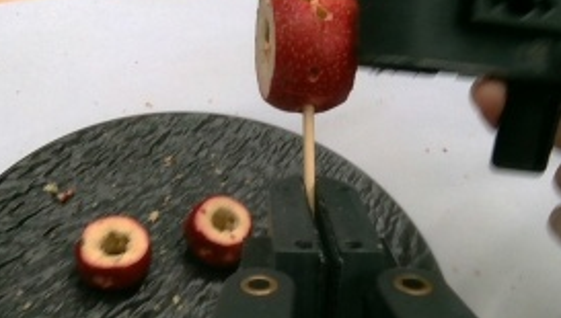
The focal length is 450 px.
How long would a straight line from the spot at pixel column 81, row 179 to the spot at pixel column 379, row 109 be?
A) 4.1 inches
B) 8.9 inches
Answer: B)
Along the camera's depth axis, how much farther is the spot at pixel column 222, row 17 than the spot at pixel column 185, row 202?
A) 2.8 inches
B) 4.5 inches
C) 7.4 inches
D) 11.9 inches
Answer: C)
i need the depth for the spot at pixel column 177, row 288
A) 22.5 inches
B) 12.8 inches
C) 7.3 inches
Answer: C)
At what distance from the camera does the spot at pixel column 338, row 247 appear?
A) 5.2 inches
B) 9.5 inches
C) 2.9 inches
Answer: C)
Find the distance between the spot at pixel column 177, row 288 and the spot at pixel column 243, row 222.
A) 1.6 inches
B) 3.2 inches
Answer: A)
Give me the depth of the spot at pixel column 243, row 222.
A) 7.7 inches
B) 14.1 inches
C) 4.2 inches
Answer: A)
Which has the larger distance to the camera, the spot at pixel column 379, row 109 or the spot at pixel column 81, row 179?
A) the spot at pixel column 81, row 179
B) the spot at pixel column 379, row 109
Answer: B)
